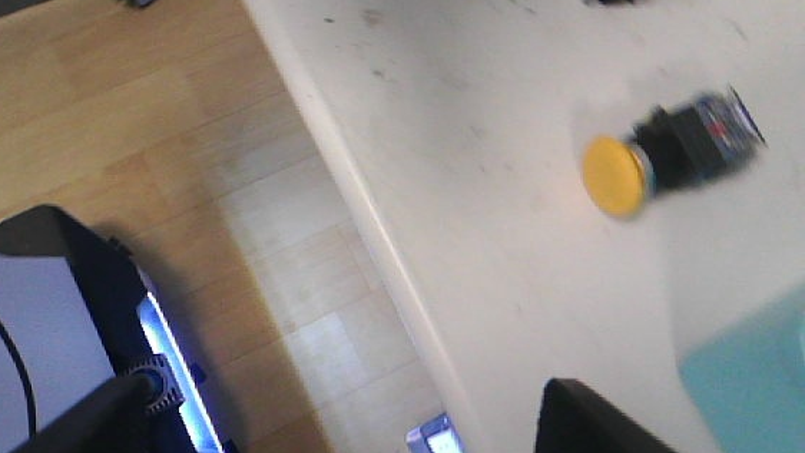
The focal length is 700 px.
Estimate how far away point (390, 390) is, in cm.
111.6
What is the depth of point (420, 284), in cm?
34.7
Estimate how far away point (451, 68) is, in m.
0.373
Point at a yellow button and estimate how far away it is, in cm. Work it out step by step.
Pixel: (615, 178)
Endpoints: (587, 149), (641, 204)
Size in the image = √((641 - 587)² + (204 - 149)²) = 77 px
True size ≈ 3.8 cm
Depth = focal length × true size / size in the image = 700 × 3.8 / 77 = 34.5 cm
